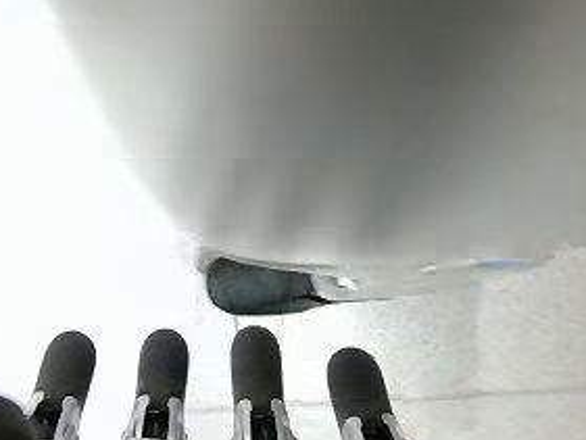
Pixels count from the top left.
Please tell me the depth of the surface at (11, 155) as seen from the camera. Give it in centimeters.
About 60.9 centimeters from the camera.
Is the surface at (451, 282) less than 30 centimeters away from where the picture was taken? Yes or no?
No
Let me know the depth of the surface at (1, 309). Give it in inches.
Somewhere near 23.3 inches.
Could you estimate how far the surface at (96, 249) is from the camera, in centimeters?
It's about 61.0 centimeters away.
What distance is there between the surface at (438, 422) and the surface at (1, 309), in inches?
Best guess: 16.6 inches.
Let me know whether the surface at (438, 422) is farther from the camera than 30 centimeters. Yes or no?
Yes
